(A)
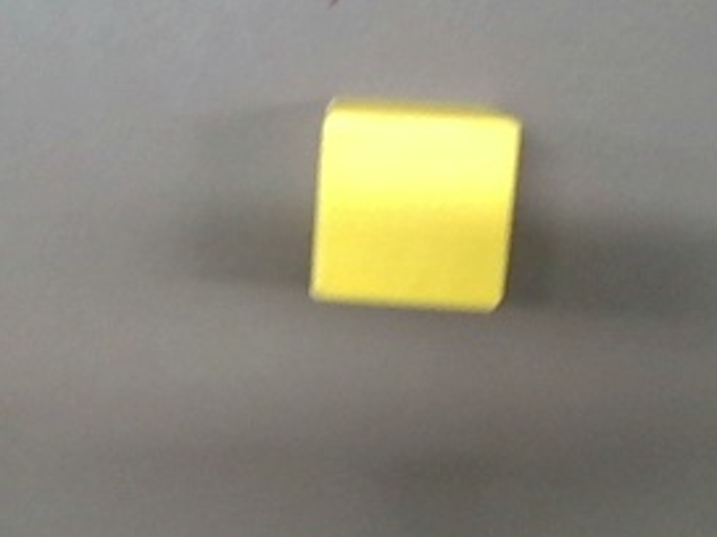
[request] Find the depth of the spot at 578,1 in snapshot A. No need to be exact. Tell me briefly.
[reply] Approximately 30 cm.
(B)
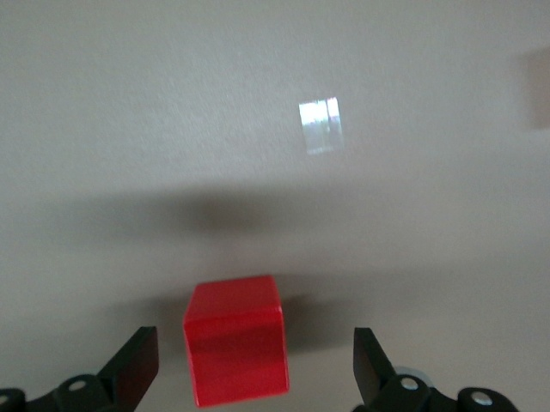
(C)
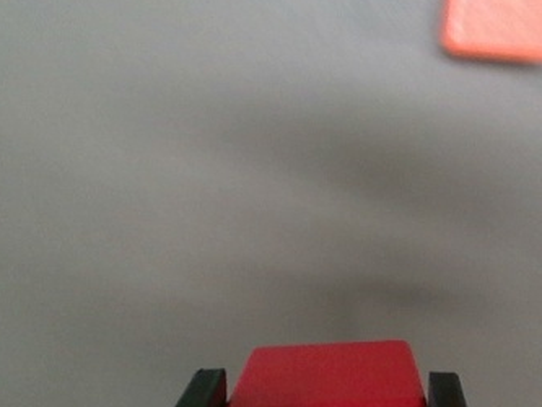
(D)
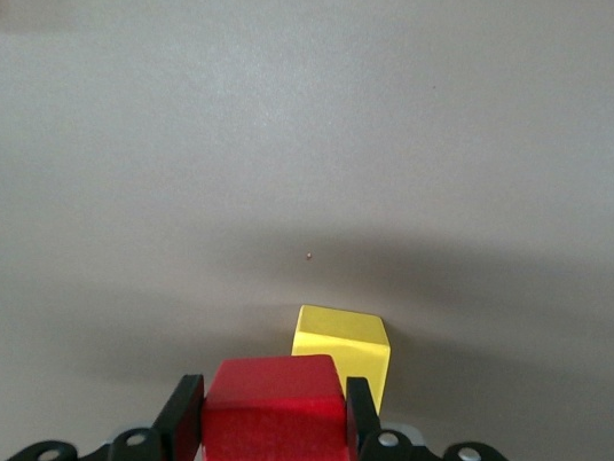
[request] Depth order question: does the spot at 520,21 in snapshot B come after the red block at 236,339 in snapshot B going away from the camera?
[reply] Yes
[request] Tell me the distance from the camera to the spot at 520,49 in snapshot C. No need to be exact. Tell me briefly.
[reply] Depth: 24 cm.
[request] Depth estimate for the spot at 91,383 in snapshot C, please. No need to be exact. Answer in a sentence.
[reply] The spot at 91,383 in snapshot C sits about 38 cm away.
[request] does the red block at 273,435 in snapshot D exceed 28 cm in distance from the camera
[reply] No
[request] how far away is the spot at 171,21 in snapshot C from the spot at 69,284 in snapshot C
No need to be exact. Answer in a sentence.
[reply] I get 15 cm.
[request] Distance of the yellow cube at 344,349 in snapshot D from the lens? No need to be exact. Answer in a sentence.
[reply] That's 23 cm.
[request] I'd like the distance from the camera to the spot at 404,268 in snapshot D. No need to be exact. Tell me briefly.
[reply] 27 cm, roughly.
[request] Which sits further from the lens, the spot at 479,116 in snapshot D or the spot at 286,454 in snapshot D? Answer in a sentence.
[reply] It would be the spot at 479,116 in snapshot D.
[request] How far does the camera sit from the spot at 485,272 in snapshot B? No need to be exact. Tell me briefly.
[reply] 23 cm from the camera.
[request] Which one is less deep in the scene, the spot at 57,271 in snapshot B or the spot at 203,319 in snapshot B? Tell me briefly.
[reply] Should be the spot at 203,319 in snapshot B.
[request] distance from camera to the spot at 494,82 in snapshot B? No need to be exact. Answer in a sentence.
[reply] The depth is 21 cm.
